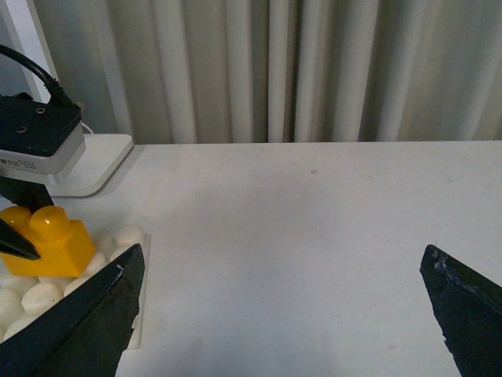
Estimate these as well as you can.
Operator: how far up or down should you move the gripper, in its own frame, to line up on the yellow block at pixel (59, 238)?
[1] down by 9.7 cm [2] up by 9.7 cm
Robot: [1] down by 9.7 cm
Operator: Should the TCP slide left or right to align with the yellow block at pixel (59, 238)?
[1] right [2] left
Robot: [2] left
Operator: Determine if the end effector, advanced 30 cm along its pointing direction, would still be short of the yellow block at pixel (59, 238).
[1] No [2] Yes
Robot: [1] No
